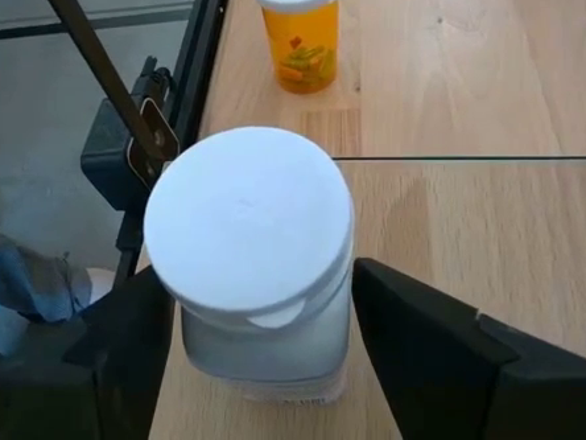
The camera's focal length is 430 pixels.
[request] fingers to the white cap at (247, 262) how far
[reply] Roughly 0.040 m
